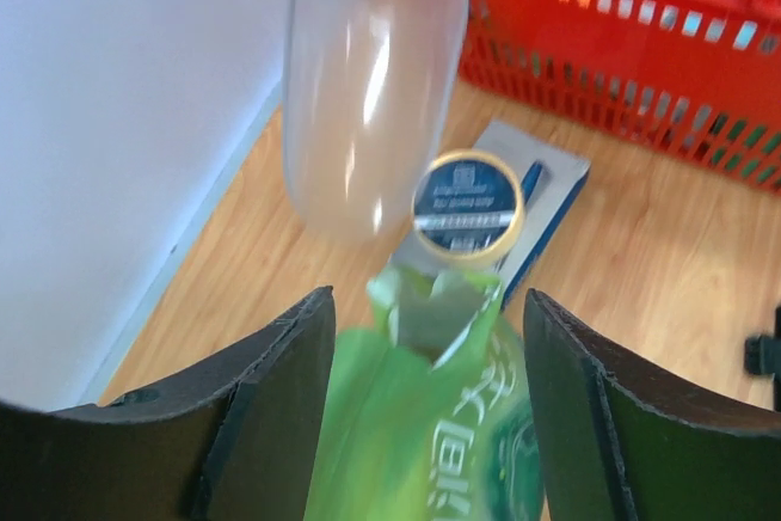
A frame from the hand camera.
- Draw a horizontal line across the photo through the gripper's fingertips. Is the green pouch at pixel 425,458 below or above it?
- below
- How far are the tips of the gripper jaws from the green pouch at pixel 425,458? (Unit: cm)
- 15 cm
